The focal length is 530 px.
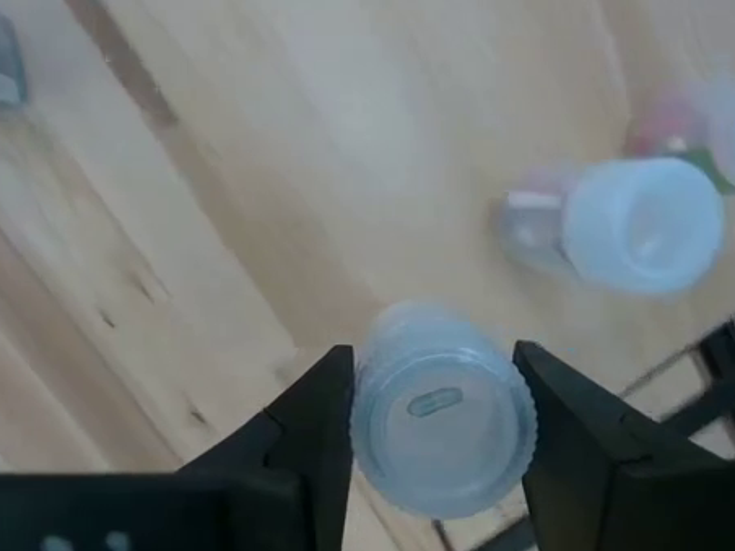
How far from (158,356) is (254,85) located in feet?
0.672

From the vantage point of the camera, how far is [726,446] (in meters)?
0.351

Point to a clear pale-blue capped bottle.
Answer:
[438,426]

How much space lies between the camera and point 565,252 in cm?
13.2

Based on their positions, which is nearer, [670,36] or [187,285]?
[670,36]

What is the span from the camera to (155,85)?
0.949ft

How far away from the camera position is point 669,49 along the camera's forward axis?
6.85 inches

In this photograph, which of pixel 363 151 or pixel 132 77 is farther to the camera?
pixel 132 77

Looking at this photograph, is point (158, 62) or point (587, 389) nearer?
point (587, 389)

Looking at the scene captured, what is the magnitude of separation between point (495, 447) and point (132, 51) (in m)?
0.289

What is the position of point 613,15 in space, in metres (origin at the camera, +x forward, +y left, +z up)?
(0.169, -0.080, 0.084)

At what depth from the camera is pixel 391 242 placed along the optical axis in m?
0.170

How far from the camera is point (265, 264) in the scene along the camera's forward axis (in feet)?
1.022

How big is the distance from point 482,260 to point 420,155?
1.58 inches

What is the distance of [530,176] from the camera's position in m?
0.173

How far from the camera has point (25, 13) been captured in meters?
0.276

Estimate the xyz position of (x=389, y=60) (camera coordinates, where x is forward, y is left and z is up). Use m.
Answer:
(0.161, -0.007, 0.065)

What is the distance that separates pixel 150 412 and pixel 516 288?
237 millimetres
